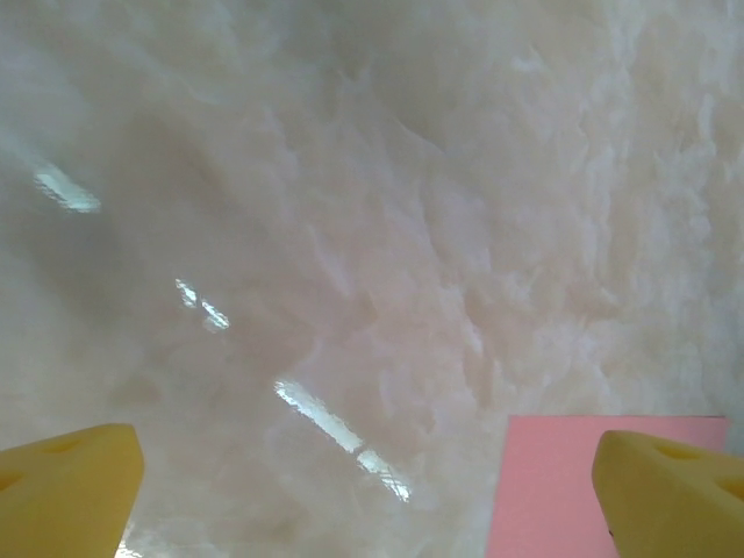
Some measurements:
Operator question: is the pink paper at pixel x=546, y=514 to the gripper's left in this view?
no

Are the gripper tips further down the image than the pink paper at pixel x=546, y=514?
no

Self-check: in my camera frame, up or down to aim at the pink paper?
down

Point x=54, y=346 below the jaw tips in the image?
no

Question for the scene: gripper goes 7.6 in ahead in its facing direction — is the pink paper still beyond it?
no

